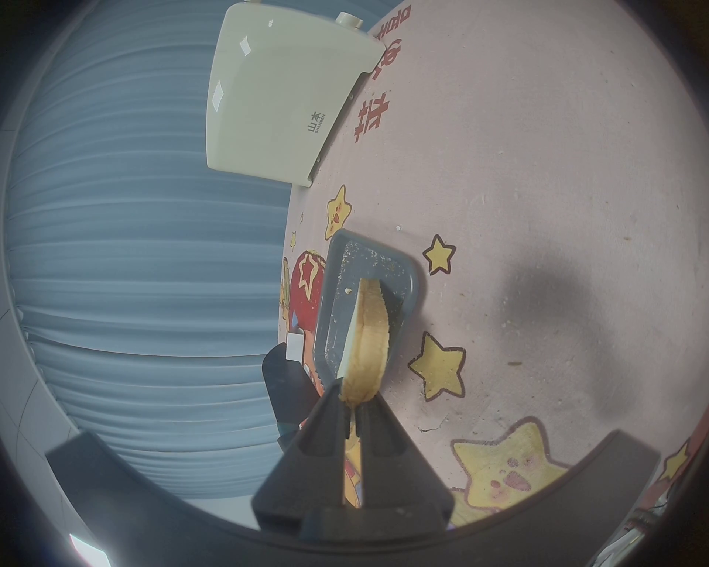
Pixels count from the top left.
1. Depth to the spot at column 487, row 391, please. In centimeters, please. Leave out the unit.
6.7
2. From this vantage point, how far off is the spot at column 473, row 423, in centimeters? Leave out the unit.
7.0
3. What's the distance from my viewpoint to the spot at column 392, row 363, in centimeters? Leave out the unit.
12.1
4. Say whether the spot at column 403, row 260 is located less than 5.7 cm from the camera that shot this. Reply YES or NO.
NO
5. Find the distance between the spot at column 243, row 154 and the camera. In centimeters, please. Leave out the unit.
20.5
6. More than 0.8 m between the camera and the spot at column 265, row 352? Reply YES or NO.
YES
